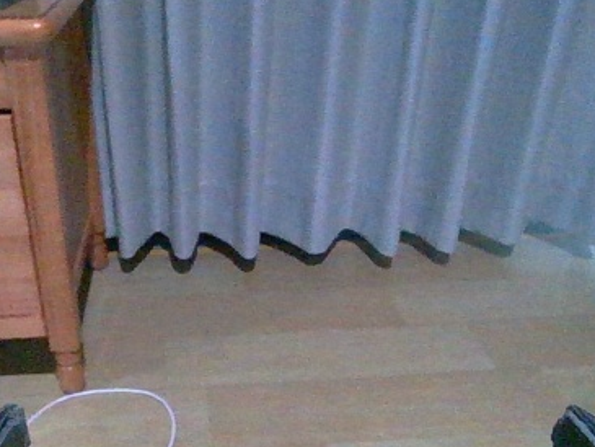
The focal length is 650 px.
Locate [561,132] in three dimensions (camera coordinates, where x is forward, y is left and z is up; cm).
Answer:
(109.9, -42.0, 14.2)

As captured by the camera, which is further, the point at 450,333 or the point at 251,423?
the point at 450,333

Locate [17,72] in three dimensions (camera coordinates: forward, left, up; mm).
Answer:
(673, 295, 159)

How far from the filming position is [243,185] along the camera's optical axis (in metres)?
1.046

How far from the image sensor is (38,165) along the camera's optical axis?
0.718 metres

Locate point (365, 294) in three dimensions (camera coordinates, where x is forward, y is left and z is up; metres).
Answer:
(1.156, -0.119, -0.126)

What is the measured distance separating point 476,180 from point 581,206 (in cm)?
18.7

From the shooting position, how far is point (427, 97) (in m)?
1.050

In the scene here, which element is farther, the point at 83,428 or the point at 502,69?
the point at 502,69

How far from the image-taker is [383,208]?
42.04 inches

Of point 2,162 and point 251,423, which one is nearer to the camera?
point 2,162

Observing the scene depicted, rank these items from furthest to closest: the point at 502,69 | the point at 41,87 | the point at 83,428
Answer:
1. the point at 502,69
2. the point at 83,428
3. the point at 41,87

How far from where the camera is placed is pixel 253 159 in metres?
1.020

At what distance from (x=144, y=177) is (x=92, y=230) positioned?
0.139 meters

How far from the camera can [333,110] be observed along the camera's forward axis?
3.332 feet

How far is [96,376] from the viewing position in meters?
0.934

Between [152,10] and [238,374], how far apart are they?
54.7 cm

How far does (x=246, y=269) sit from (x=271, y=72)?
0.376m

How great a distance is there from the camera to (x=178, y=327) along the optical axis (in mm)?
1049

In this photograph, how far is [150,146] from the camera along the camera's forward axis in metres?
1.027

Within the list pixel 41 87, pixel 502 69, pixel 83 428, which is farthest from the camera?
pixel 502 69

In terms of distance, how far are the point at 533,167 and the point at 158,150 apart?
1.951ft

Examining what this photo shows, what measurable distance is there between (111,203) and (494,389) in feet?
2.227
